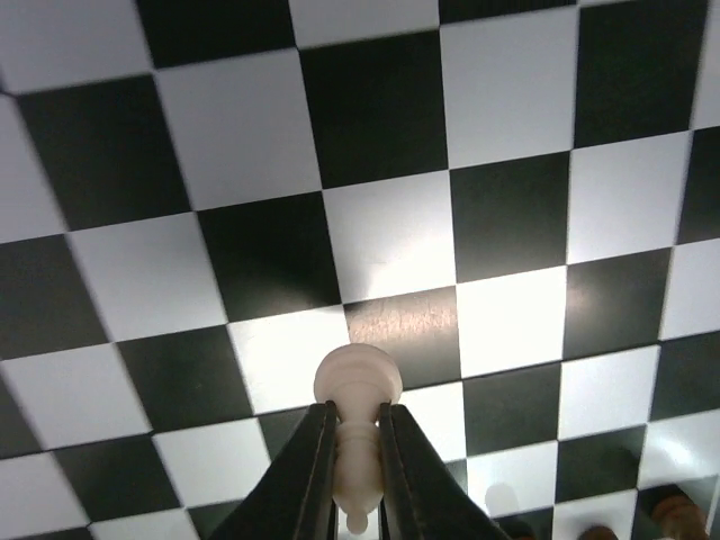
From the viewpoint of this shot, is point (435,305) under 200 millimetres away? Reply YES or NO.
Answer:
YES
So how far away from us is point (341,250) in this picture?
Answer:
114 millimetres
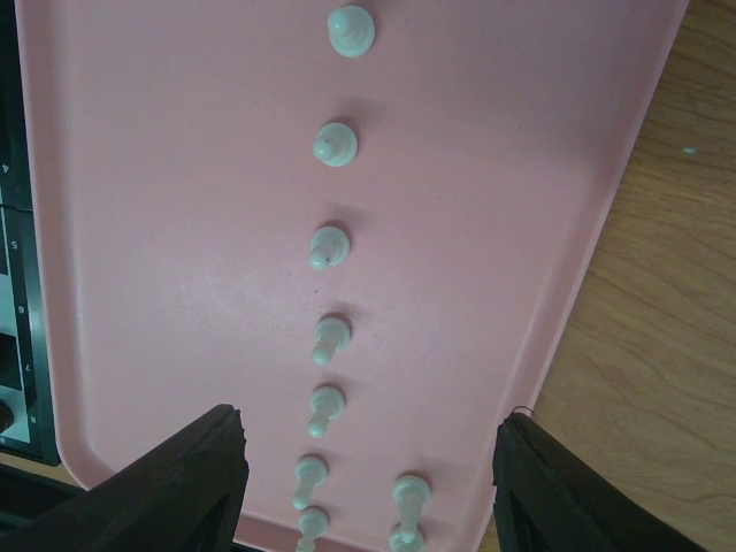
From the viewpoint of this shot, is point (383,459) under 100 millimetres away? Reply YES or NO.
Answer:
NO
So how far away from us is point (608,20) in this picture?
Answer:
143 millimetres
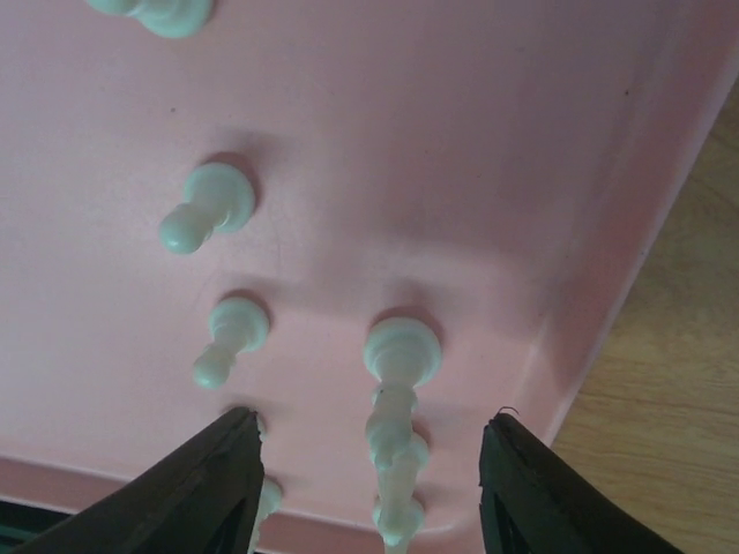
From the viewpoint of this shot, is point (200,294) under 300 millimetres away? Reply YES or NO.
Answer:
YES
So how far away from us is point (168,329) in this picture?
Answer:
127 millimetres
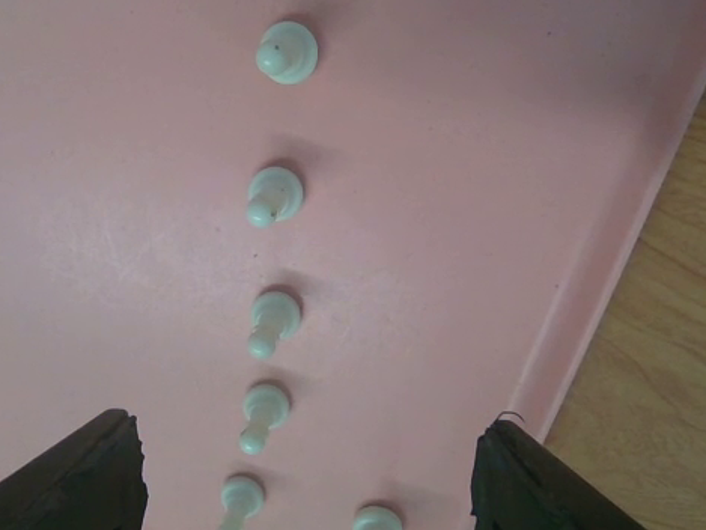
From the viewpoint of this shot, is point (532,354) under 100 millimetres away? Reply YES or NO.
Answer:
NO
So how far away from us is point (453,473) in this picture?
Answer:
204 millimetres
